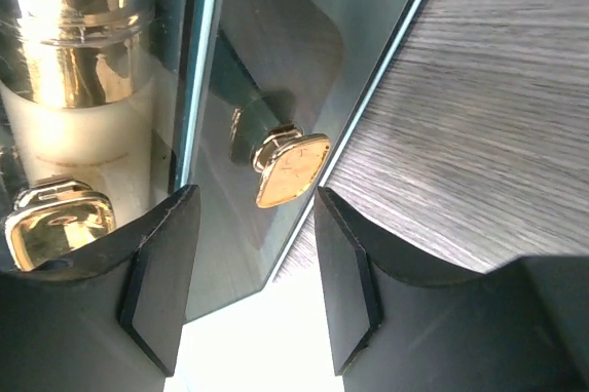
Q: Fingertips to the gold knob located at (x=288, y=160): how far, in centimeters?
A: 1.8
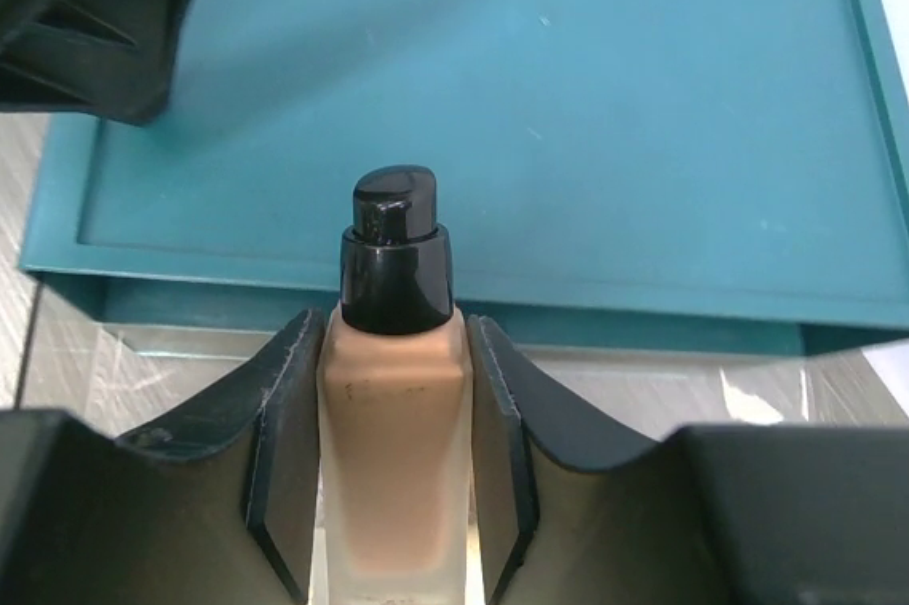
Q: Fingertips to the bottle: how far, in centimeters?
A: 3.0
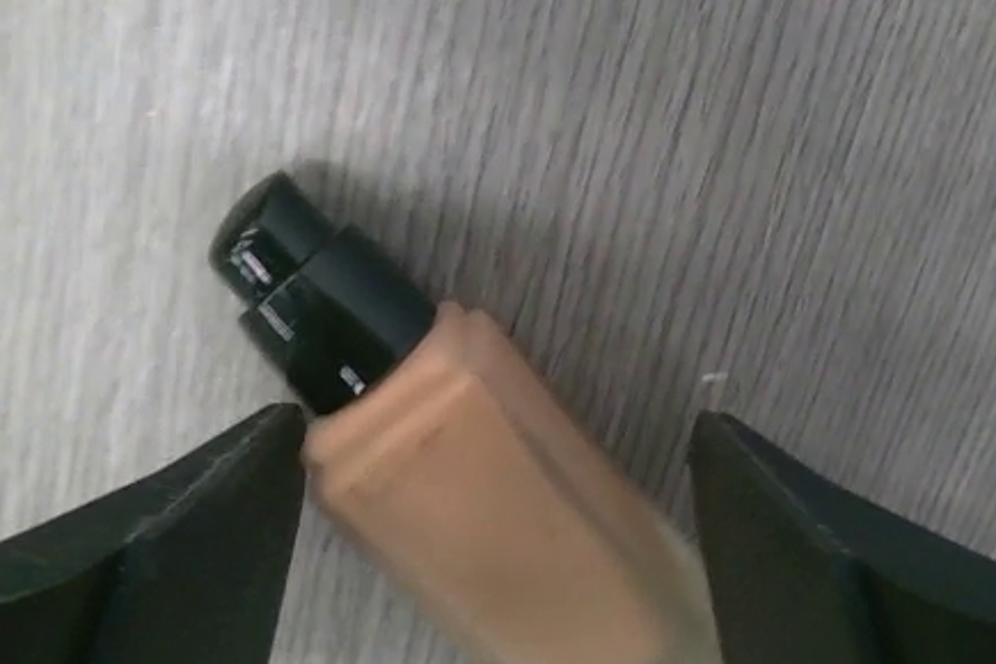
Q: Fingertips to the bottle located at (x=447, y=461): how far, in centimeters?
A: 3.1
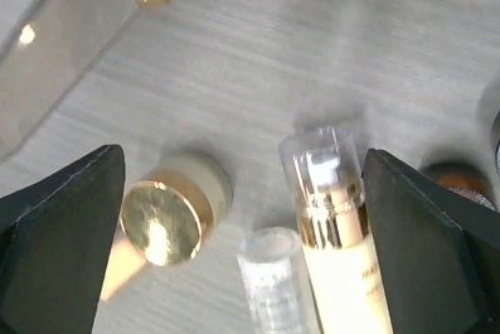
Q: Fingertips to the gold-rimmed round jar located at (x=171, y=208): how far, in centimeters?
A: 14.7
